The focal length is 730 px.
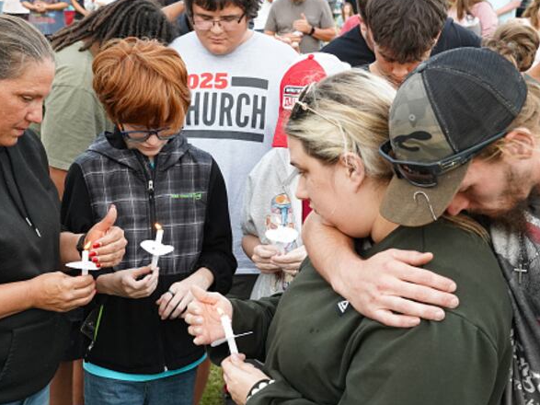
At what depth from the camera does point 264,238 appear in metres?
3.00

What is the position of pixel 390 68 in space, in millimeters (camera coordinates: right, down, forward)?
(539, -600, 3297)

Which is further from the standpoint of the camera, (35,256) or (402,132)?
(35,256)

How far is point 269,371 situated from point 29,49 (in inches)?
46.8

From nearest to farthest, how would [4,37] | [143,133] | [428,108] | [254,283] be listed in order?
[428,108], [4,37], [143,133], [254,283]

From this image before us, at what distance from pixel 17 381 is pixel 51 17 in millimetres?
11554

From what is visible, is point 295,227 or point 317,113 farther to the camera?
point 295,227

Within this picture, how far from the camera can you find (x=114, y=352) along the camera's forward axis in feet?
8.84

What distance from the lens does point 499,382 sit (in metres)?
1.60

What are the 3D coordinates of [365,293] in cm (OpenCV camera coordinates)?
(20, 19, 157)

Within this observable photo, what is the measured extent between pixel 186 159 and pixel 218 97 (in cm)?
82

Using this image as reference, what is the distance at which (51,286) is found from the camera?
2.18m

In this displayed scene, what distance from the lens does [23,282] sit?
217 cm

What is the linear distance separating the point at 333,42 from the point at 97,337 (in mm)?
2583

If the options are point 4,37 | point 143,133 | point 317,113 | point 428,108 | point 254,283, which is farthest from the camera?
point 254,283

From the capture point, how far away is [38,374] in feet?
7.61

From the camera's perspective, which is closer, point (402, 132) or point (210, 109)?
point (402, 132)

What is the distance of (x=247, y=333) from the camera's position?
7.01 ft

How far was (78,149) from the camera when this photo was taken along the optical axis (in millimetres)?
3609

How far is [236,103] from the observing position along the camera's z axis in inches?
139

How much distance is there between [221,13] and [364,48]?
47.2 inches

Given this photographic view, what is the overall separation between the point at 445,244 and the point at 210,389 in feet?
10.0

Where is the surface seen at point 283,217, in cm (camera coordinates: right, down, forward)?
(5, 6, 281)
